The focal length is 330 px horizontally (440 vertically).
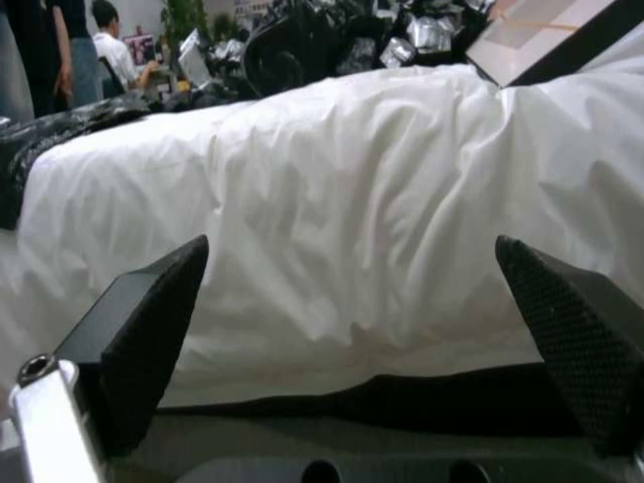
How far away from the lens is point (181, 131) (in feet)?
1.32

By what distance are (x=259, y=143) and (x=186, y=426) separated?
15.48 inches

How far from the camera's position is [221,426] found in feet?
1.71

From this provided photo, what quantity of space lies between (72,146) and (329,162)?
35.9 centimetres

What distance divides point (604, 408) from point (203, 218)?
368 millimetres

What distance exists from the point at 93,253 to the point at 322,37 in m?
0.48

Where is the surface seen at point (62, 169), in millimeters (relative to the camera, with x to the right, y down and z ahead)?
(-339, -70, 418)

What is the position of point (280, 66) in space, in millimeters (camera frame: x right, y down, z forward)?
(-80, -240, 598)

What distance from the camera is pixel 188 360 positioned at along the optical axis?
1.323 ft

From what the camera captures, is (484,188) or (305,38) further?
(305,38)

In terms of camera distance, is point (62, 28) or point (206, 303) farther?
point (62, 28)

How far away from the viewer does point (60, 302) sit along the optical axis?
0.42 meters

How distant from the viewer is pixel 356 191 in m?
0.34

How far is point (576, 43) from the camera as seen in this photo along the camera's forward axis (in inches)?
14.03

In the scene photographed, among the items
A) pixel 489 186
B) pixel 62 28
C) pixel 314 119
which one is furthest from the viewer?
pixel 62 28

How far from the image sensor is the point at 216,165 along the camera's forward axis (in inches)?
14.94

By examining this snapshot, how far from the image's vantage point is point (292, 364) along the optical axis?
1.235 feet

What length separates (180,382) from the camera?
1.380 ft

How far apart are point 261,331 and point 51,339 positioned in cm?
31.0

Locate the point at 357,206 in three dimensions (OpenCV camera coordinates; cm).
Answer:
(3.5, -2.7, 33.6)

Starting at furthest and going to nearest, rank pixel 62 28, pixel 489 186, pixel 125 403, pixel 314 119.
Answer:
pixel 62 28 > pixel 314 119 > pixel 489 186 > pixel 125 403

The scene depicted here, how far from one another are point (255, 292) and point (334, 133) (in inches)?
6.25

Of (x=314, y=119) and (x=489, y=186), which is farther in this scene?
(x=314, y=119)
